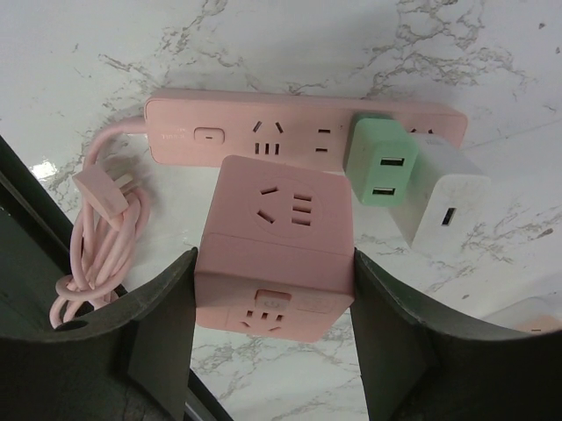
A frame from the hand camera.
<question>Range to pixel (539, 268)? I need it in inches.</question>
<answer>Around 13.2 inches.</answer>
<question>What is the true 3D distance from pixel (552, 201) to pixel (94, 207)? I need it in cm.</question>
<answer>The distance is about 36.4 centimeters.</answer>
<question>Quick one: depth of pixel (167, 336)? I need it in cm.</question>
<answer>Looks like 9.8 centimeters.</answer>
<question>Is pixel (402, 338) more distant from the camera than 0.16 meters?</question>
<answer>no</answer>
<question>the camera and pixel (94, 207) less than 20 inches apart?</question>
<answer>yes</answer>
